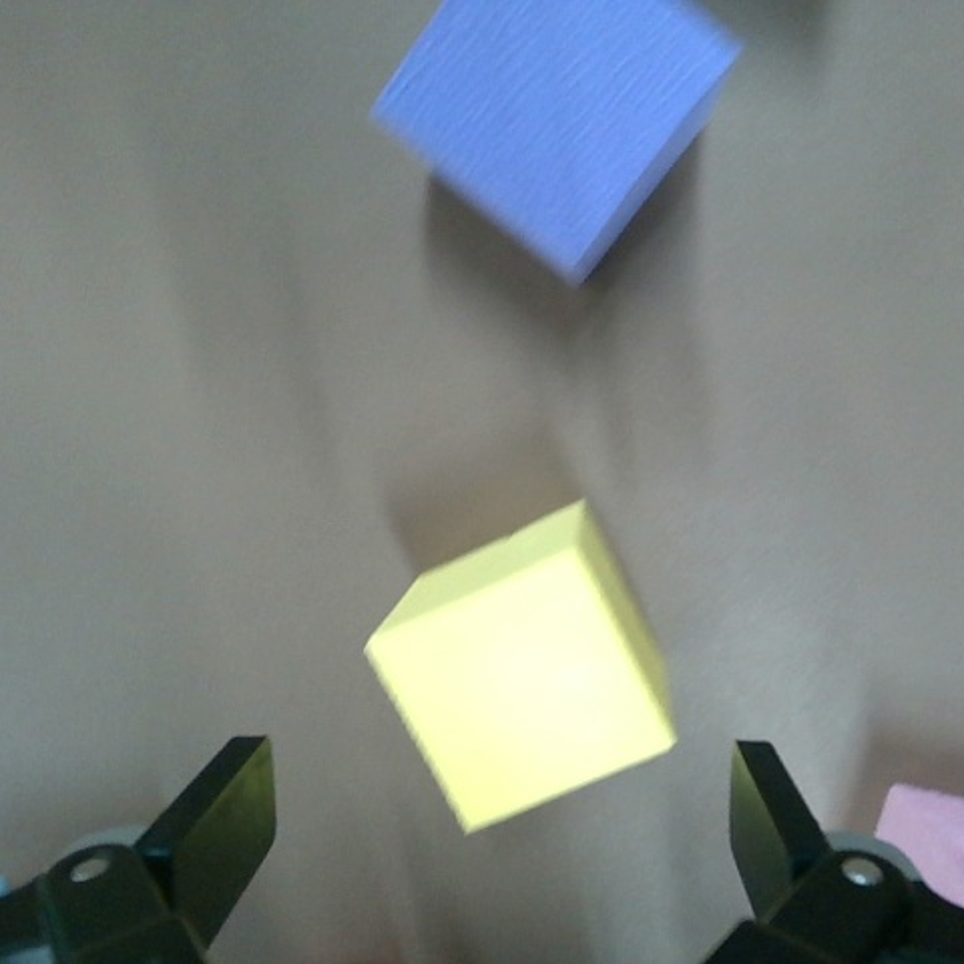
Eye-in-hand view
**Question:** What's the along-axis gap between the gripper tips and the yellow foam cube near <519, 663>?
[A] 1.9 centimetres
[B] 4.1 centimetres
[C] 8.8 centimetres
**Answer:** B

